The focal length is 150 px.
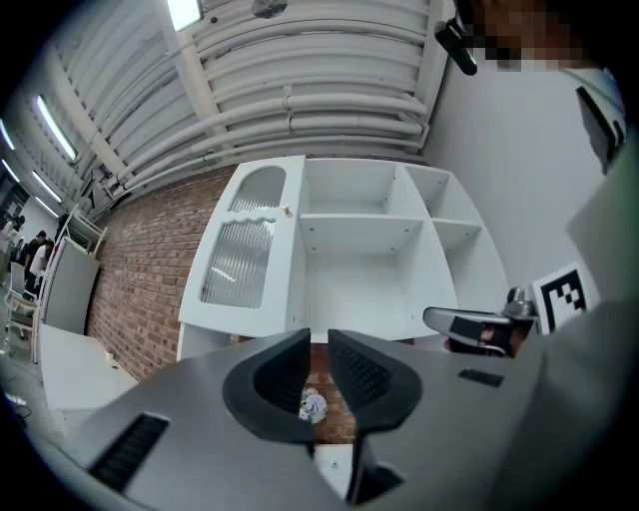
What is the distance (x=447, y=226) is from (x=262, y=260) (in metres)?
0.60

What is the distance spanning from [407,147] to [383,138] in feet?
1.17

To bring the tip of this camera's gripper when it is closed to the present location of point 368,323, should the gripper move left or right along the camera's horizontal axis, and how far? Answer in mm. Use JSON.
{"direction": "right", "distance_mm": 175}

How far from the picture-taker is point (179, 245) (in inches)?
31.68

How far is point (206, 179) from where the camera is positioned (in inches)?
44.66

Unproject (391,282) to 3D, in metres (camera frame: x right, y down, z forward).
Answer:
(0.296, 0.114, 0.569)

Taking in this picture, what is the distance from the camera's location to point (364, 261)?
0.62 m

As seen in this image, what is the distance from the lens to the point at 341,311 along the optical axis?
534mm

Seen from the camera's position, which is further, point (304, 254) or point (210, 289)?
point (304, 254)

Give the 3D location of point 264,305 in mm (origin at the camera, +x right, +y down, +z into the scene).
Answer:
(-117, 110, 304)

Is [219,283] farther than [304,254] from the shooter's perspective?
No

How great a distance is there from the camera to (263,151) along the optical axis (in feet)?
3.84

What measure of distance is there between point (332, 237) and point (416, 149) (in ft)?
4.59

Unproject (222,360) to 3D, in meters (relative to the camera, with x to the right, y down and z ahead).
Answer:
(-0.047, 0.052, 0.057)

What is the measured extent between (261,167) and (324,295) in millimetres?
580

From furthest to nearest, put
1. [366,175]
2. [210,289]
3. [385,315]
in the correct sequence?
[366,175] → [385,315] → [210,289]

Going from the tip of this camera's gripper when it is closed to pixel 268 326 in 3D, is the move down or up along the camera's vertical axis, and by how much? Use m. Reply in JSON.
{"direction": "down", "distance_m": 0.095}

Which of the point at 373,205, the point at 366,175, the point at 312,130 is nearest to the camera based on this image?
the point at 366,175

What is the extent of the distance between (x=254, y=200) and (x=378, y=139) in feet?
3.67

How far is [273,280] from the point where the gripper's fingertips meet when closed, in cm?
24.3

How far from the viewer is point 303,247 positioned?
52.1cm

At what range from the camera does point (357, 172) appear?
0.60 metres

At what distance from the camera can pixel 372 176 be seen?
61.3 centimetres

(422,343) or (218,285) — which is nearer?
(218,285)

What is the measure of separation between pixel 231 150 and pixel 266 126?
396 millimetres

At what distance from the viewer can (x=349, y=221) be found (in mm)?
434

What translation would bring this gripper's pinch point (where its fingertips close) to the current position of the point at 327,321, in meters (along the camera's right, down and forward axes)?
(0.026, 0.191, 0.411)
